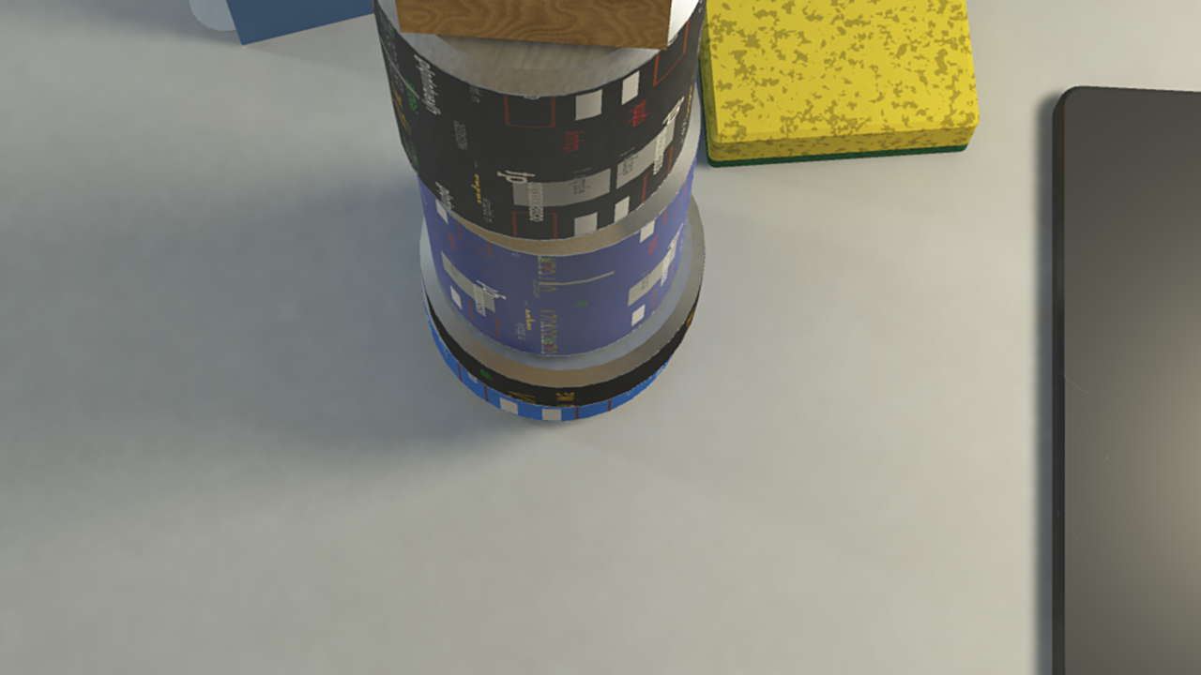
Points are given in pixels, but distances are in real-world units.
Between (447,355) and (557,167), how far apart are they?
22.3 cm

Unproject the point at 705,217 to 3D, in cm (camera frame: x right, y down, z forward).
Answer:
(3.4, -3.9, 78.6)

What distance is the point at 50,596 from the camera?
0.751 m

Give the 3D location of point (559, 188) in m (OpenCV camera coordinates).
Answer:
(-0.009, -0.034, 0.552)

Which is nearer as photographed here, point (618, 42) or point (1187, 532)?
point (618, 42)

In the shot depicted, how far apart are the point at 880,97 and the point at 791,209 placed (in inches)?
1.90

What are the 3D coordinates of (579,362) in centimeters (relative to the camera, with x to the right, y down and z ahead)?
(-0.6, 0.7, 70.1)

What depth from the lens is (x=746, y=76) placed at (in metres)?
0.769

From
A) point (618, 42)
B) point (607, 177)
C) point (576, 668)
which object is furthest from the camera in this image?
point (576, 668)

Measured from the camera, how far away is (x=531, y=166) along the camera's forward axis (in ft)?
1.758

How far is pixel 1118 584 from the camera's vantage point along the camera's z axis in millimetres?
745

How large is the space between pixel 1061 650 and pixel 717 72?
21.2cm

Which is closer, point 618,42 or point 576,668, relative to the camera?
point 618,42

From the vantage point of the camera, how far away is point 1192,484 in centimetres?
75.3

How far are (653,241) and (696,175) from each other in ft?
0.564

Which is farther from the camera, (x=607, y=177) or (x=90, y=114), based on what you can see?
(x=90, y=114)

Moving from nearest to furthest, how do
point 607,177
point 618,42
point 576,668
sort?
point 618,42
point 607,177
point 576,668

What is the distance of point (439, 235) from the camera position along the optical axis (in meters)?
0.637

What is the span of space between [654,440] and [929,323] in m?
0.097

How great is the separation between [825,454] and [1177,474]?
0.110m

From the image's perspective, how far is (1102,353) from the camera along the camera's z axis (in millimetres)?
764

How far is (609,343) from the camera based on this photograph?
696 mm

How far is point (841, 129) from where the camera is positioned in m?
0.766
